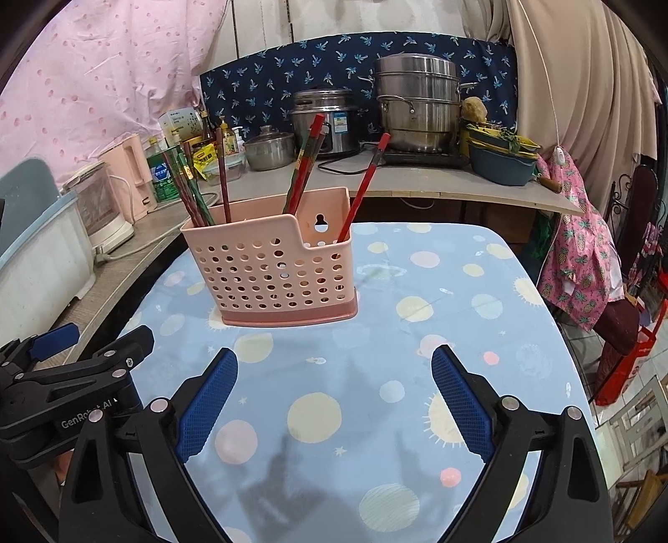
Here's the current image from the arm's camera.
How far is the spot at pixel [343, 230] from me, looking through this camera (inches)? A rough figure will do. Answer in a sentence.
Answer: The estimated depth of the spot at pixel [343, 230] from the camera is 11 inches.
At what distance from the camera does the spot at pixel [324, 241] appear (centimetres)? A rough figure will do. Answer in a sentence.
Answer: The z-distance from the camera to the spot at pixel [324, 241] is 32 centimetres.
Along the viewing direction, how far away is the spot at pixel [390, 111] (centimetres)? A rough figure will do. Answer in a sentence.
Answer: The z-distance from the camera to the spot at pixel [390, 111] is 65 centimetres.
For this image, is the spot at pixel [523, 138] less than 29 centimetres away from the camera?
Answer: no
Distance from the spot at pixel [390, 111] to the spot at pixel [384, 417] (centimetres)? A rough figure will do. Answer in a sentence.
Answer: The vector from the spot at pixel [384, 417] to the spot at pixel [390, 111] has a length of 78 centimetres.
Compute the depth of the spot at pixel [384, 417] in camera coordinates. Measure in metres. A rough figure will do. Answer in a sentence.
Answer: The spot at pixel [384, 417] is at a depth of 0.22 metres.
